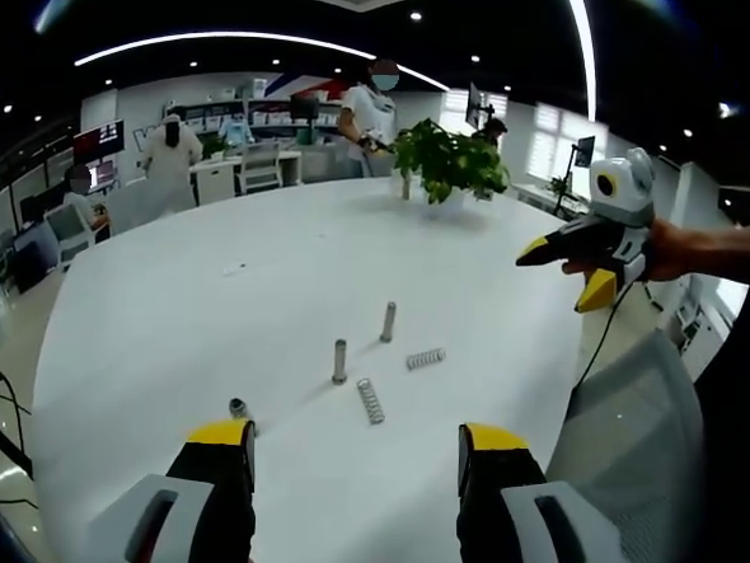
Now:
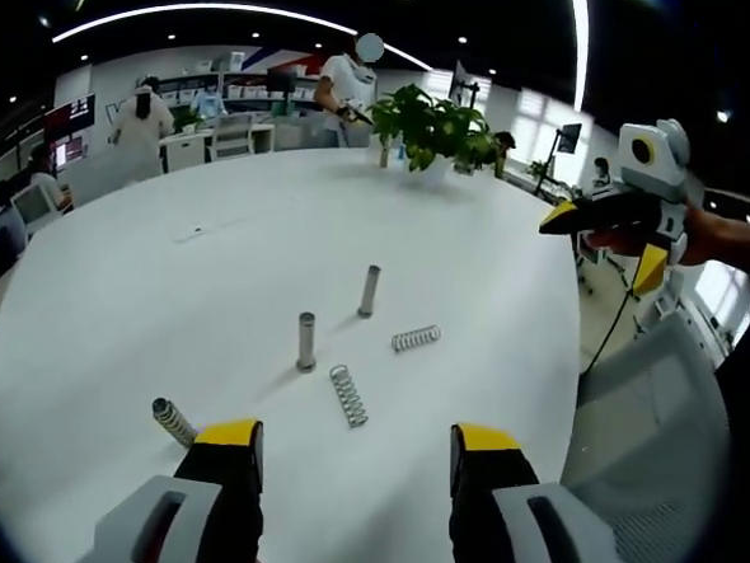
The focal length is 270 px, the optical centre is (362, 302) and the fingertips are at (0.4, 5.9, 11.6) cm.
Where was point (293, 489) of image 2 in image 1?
[321, 488]
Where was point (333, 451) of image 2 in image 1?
[358, 451]
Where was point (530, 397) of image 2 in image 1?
[522, 407]
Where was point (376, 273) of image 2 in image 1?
[394, 308]
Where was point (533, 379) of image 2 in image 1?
[525, 392]
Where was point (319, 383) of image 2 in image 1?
[349, 392]
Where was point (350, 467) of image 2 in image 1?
[373, 466]
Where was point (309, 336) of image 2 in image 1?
[342, 357]
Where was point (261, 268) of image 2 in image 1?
[299, 302]
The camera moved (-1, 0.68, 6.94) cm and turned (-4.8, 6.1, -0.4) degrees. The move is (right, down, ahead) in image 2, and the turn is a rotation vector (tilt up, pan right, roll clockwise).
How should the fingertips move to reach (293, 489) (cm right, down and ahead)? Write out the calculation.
Same point in image 1: (321, 488)
Lens distortion: too large to triangulate
Depth by eye ≈ 14.2 cm
Right of the camera ≈ -4.6 cm
Down from the camera ≈ 12.3 cm
Offset = (right, down, depth) - fingertips = (-4.6, 12.3, 14.2) - (0.4, 5.9, 11.6) = (-5.0, 6.4, 2.6) cm
Between the fingers? no
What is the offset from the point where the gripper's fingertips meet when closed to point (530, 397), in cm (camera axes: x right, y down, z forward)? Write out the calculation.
Same point in image 1: (522, 407)
Lens distortion: noticeable, but triangulation still works here
Without the rotation = (522, 407) rotated by (4.8, -6.1, 0.4) degrees = (481, 378)
Parallax in x = 481 - 530 = -49 px
Pixels from centre = 481 - 362 = 119 px
Depth = (focal length * move right - pixels from centre * move ahead) / parallax = (270 * (-1) - 119 * 6.94) / (-49) = (-270 - 825.86) / (-49) = -1095.86 / (-49) = 22.4 cm
Right of the camera ≈ 17.2 cm
Down from the camera ≈ 9.7 cm
Offset = (right, down, depth) - fingertips = (17.2, 9.7, 22.4) - (0.4, 5.9, 11.6) = (16.8, 3.8, 10.8) cm
Between the fingers? no
